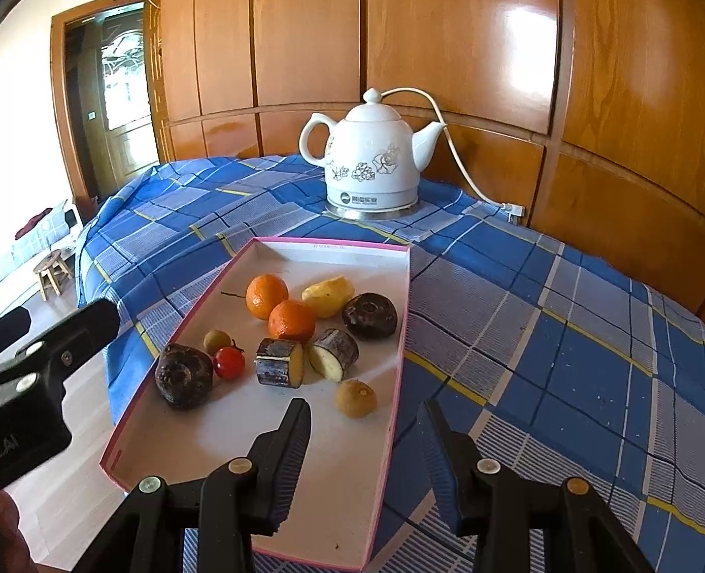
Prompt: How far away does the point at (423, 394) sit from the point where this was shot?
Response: 222 millimetres

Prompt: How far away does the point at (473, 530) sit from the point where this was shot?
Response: 55 millimetres

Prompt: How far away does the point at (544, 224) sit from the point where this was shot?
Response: 474 millimetres

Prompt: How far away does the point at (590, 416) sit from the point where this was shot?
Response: 194 millimetres

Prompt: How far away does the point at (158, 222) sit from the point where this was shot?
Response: 539 millimetres

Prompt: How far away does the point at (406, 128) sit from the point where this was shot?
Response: 422 millimetres

